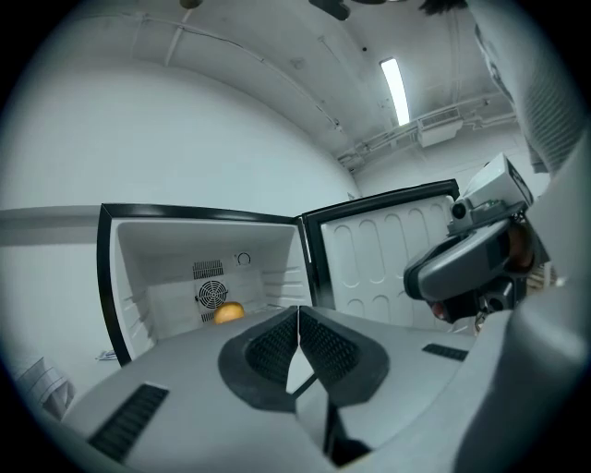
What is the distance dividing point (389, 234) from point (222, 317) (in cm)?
42.5

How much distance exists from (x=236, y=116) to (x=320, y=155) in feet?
5.33

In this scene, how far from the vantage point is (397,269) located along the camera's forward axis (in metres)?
0.28

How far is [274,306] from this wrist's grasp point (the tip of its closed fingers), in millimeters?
390

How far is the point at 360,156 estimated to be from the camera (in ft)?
9.52

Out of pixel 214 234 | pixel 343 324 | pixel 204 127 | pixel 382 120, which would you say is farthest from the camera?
pixel 382 120

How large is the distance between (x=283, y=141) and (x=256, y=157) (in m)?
0.63

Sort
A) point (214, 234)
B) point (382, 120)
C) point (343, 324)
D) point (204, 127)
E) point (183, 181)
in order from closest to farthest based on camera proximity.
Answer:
1. point (343, 324)
2. point (214, 234)
3. point (183, 181)
4. point (204, 127)
5. point (382, 120)

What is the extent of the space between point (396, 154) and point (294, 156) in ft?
9.51

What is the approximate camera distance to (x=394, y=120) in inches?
79.17

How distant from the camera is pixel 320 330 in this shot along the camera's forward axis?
77 mm

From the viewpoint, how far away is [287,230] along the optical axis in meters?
0.37

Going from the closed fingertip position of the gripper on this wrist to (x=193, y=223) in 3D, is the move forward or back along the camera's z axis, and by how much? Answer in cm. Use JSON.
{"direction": "forward", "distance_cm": 7.7}

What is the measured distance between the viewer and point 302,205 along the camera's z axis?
1.51 meters

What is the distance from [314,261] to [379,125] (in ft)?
11.19

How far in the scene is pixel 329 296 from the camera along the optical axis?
0.32m

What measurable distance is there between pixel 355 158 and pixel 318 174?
173.9cm

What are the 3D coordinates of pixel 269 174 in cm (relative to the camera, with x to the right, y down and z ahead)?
(-26.7, -59.3, 123.7)

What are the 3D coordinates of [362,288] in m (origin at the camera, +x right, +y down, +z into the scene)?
(0.154, 0.123, 0.301)

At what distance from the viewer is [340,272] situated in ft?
1.05

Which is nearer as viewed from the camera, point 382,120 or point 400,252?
point 400,252

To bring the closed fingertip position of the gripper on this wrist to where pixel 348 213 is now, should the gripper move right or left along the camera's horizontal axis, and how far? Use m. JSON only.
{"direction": "right", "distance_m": 0.113}

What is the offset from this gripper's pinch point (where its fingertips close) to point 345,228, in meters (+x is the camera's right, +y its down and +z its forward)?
(0.108, -0.073, 0.213)

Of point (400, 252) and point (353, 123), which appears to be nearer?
point (400, 252)

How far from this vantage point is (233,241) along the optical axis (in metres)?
0.35

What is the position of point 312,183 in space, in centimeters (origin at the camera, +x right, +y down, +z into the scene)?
(20.2, -71.5, 178.8)
